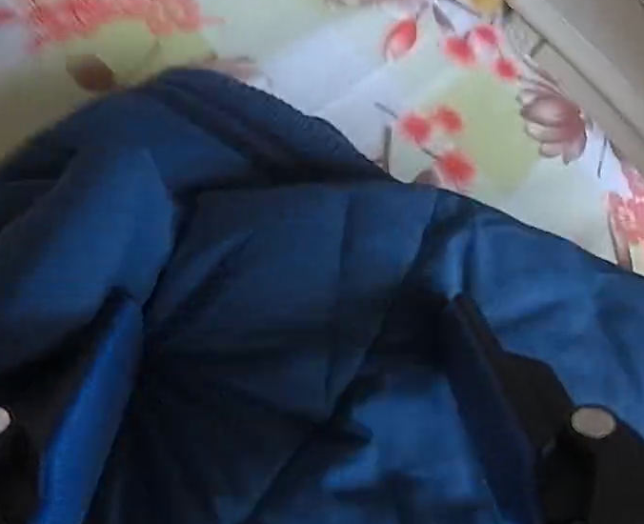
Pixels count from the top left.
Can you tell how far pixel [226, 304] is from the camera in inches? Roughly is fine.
5 inches

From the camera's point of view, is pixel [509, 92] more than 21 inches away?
no

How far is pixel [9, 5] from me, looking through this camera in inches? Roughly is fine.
7 inches

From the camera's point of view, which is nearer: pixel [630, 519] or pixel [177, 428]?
pixel [630, 519]

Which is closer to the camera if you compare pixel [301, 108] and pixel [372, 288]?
pixel [372, 288]

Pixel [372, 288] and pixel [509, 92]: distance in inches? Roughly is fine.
7 inches

